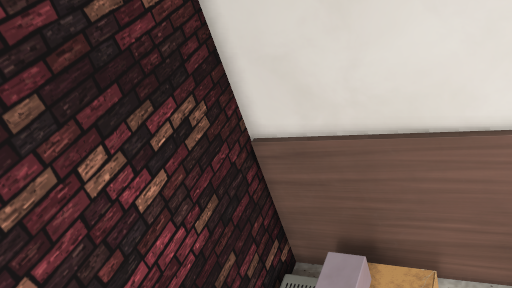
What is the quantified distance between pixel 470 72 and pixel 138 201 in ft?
1.945

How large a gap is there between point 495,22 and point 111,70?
0.595 meters

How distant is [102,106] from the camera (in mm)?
651

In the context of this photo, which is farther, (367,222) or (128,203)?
(367,222)

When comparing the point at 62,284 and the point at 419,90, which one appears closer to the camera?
the point at 62,284

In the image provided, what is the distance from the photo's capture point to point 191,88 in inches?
33.19

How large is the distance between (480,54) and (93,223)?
26.00 inches

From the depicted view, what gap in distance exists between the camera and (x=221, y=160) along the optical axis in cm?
92.9

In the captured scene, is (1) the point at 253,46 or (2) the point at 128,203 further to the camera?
(1) the point at 253,46

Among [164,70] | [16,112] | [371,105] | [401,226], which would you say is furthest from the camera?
[401,226]

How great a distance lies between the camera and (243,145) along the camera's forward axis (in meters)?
1.012

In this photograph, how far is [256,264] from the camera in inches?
41.47

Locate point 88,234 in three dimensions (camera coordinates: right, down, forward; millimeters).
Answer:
(-234, 126, 623)

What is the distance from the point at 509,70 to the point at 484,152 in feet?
0.522

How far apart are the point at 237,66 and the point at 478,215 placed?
57.8cm

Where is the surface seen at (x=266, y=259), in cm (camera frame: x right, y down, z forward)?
(2.6, 28.5, 109.9)

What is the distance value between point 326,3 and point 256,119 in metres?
0.317

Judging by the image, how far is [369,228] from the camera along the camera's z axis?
1.045 m

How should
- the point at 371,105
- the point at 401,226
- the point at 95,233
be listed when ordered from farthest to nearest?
the point at 401,226 → the point at 371,105 → the point at 95,233

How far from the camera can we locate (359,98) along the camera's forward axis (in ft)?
2.849

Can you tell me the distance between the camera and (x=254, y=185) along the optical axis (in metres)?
1.054

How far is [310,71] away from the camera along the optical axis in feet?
2.863

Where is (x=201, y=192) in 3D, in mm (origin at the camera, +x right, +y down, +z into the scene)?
(-105, 94, 864)
